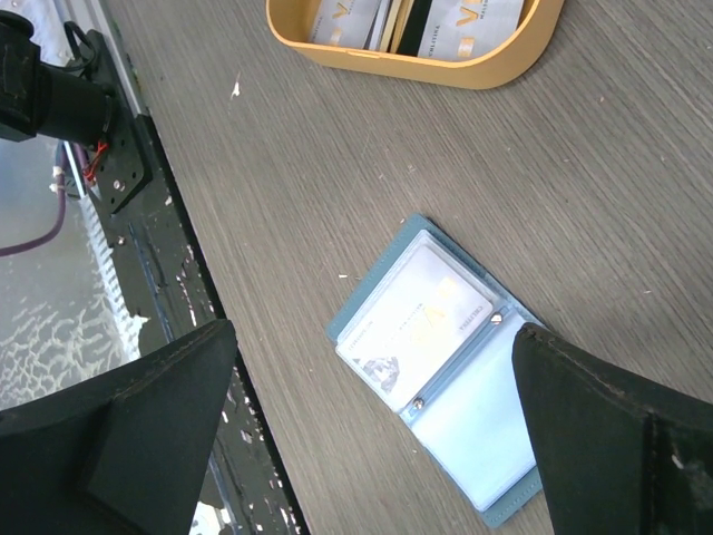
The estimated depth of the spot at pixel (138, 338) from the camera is 45.3 centimetres.
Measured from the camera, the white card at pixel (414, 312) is 28.1 centimetres away.
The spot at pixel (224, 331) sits 14.3 centimetres from the camera.
